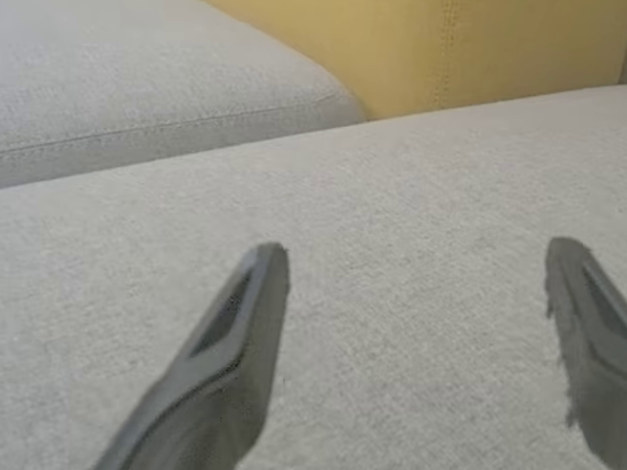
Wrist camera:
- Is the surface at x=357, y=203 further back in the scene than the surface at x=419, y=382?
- Yes
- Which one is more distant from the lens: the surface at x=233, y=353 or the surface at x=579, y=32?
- The surface at x=579, y=32 is further.
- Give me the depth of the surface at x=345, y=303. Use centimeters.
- Approximately 23.3 centimeters.
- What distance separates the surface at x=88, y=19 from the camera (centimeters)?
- Looks like 66.2 centimeters.
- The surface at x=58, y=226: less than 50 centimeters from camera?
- Yes
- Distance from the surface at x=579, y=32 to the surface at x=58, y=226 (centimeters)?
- It comes to 56.3 centimeters.
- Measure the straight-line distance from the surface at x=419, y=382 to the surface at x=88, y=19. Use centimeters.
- Approximately 58.4 centimeters.
